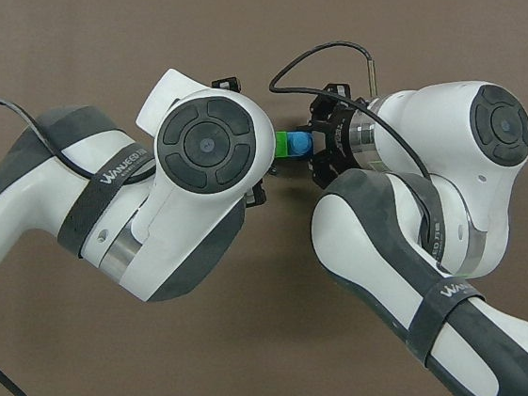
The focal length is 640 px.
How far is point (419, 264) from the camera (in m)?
0.46
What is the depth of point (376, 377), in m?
0.82
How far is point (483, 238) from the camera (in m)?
0.55
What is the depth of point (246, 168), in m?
0.45
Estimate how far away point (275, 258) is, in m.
0.84
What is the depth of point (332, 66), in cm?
86.8
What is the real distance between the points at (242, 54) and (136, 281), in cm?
44.1
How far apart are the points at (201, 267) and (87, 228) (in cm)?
9.0
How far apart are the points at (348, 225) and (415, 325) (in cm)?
9.2
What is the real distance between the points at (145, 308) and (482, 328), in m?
0.54
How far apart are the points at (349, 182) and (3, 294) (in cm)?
54.2
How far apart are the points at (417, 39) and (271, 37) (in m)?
0.20
